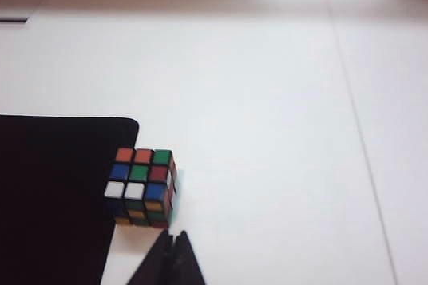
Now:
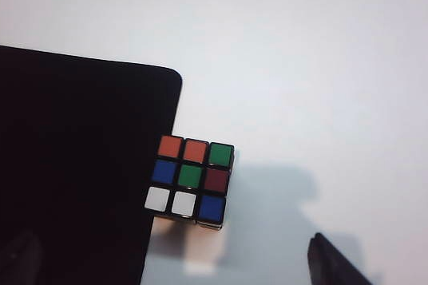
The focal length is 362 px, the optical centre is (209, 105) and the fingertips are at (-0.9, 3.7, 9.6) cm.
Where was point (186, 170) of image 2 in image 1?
[136, 168]
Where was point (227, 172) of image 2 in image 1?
[167, 167]
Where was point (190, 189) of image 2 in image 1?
[139, 180]
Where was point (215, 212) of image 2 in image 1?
[158, 194]
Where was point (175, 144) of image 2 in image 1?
[128, 152]
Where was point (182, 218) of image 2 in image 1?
[133, 202]
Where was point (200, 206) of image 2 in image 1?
[146, 191]
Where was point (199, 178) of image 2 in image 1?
[146, 172]
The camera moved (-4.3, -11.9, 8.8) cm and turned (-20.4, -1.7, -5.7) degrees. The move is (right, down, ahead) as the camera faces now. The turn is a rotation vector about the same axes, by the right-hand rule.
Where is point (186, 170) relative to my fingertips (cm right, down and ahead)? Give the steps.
Match in image 1: (136, 168)
Lens distortion: small
Without the rotation = (136, 168) rotated by (20.4, 1.7, 5.7) degrees = (147, 31)
Parallax in y = 31 - 170 = -139 px
Pixels from centre = 31 - 105 = -74 px
Depth = (focal length * move down - pixels from centre * move ahead) / parallax = (362 * (-11.9) - (-74) * 8.8) / (-139) = (-4307.8 - (-651.2)) / (-139) = -3656.6 / (-139) = 26.3 cm
Right of the camera = (x - centre x) * depth / focal length = (186 - 209) * 26.3 / 362 = -1.7 cm
Down from the camera = (y - centre y) * depth / focal length = (170 - 105) * 26.3 / 362 = 4.7 cm
From the fingertips = (right, down, depth) - fingertips = (-1.7, 4.7, 26.3) - (-0.9, 3.7, 9.6) = (-0.8, 1.0, 16.7) cm
Would the fingertips close on that exact spot? no
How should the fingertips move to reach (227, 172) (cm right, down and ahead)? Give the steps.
Match in image 1: (167, 167)
Lens distortion: small
Without the rotation = (167, 167) rotated by (20.4, 1.7, 5.7) degrees = (178, 33)
Parallax in y = 33 - 172 = -139 px
Pixels from centre = 33 - 105 = -72 px
Depth = (focal length * move down - pixels from centre * move ahead) / parallax = (362 * (-11.9) - (-72) * 8.8) / (-139) = (-4307.8 - (-633.6)) / (-139) = -3674.2 / (-139) = 26.4 cm
Right of the camera = (x - centre x) * depth / focal length = (227 - 209) * 26.4 / 362 = 1.3 cm
Down from the camera = (y - centre y) * depth / focal length = (172 - 105) * 26.4 / 362 = 4.9 cm
From the fingertips = (right, down, depth) - fingertips = (1.3, 4.9, 26.4) - (-0.9, 3.7, 9.6) = (2.2, 1.2, 16.8) cm
Would the fingertips close on that exact spot? no
